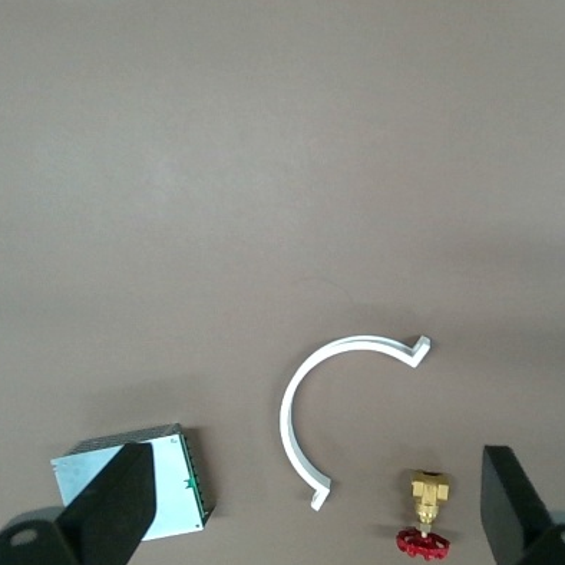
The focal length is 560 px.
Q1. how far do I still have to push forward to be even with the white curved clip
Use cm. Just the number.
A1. 35.3

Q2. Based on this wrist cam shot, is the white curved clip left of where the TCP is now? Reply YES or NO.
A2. NO

